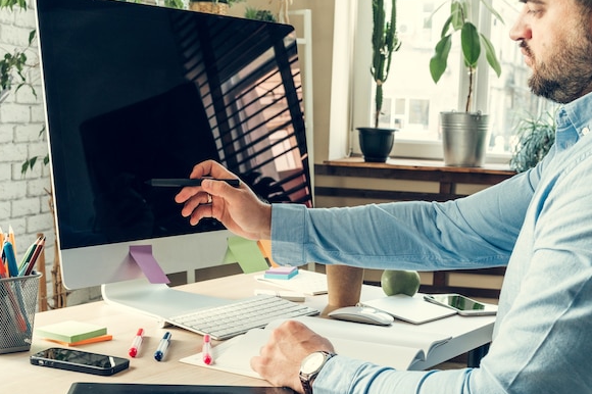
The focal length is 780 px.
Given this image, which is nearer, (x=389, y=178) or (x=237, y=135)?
(x=237, y=135)

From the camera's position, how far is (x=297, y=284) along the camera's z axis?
1.63 meters

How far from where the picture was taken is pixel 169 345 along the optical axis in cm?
119

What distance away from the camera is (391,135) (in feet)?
9.54

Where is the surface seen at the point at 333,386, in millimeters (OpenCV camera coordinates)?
(44, 222, 917)

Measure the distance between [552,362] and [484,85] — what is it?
241 centimetres

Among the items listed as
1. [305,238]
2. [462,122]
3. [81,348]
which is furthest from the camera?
[462,122]

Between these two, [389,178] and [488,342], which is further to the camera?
[389,178]

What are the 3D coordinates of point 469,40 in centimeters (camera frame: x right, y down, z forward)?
(62, -56, 279)

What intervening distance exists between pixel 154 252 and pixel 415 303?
0.50 meters

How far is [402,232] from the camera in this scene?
1.42m

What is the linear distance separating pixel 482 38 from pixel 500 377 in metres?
2.31

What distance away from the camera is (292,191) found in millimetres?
1564

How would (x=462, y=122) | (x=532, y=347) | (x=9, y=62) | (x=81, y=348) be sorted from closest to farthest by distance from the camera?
(x=532, y=347)
(x=81, y=348)
(x=9, y=62)
(x=462, y=122)

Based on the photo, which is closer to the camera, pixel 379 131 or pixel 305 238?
pixel 305 238

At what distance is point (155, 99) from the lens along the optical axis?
1321mm

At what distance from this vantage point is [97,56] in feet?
4.11

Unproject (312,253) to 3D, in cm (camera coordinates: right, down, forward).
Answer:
(3, 10, 138)

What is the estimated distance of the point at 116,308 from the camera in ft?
4.56

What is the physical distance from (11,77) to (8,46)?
120 millimetres

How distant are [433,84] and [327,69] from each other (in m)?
0.46

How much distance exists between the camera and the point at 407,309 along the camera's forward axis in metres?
1.43

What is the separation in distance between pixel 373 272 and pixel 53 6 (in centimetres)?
197
